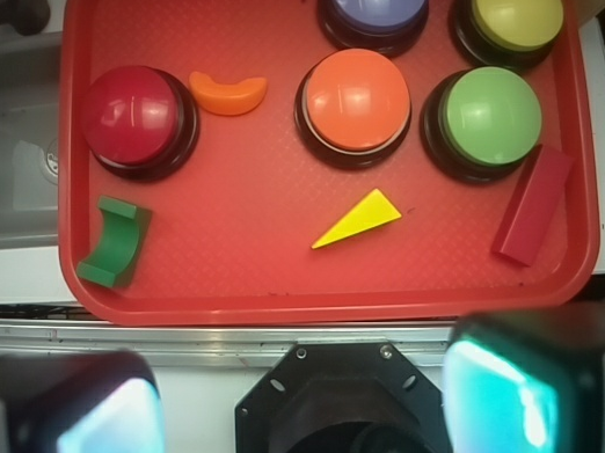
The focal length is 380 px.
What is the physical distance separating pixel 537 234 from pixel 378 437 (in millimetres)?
197

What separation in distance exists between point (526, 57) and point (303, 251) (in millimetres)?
230

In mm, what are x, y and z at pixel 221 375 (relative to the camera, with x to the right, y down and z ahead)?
(-60, 110, 277)

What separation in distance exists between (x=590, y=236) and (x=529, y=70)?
142mm

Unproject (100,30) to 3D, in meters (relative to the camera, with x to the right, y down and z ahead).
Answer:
(-0.161, -0.156, 0.297)

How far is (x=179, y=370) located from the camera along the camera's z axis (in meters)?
0.277

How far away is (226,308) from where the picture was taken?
273 mm

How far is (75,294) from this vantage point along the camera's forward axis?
27.1 centimetres

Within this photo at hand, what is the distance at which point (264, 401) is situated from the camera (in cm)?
25.6

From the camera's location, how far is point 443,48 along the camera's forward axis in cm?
30.1

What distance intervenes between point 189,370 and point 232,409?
43 millimetres

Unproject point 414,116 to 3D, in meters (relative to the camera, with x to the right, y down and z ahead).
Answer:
(0.087, -0.086, 0.296)

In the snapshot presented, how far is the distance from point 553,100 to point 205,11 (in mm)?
290

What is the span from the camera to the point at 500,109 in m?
0.260

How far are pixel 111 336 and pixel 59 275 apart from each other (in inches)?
2.45

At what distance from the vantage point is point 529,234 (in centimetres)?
27.9

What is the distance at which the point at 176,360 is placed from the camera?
276 mm

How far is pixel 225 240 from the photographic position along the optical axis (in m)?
0.286
